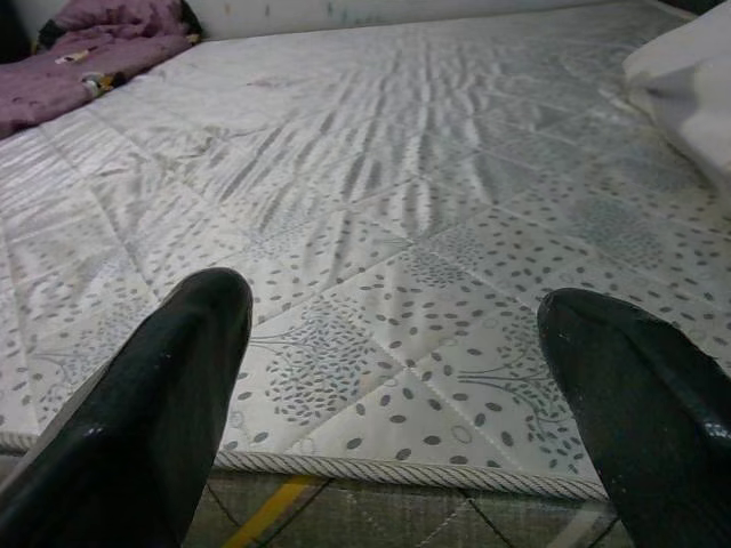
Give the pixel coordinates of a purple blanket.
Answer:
(104, 47)

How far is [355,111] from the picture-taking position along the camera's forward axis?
0.701 meters

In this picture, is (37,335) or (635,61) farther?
(635,61)

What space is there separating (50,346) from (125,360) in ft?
1.116

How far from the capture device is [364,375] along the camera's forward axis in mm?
284

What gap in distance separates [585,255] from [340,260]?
0.195m

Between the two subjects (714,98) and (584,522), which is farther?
(714,98)

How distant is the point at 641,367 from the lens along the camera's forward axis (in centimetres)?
6.8

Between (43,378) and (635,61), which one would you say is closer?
(43,378)

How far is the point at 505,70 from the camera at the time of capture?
811 mm

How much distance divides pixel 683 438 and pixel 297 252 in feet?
1.177

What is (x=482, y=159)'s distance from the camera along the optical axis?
1.719ft

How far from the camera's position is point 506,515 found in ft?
0.727

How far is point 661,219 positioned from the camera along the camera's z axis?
398 millimetres

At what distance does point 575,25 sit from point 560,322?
3.856 ft

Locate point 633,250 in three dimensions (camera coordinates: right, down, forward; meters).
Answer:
(0.210, -0.018, 0.366)

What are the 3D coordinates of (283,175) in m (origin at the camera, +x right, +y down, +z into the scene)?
(-0.098, -0.114, 0.539)

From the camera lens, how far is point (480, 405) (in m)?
0.259
